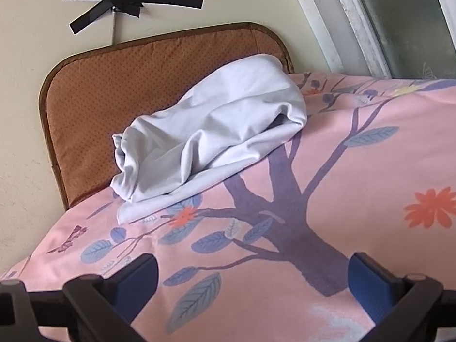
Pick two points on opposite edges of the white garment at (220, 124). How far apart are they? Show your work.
Physical size ≈ 19.7 cm
Edge pixels: (114, 189), (291, 82)
Size in pixels = √((291 - 114)² + (189 - 82)²) = 207 px
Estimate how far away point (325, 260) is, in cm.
18.2
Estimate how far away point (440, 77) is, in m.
0.450
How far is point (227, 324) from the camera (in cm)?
17.6
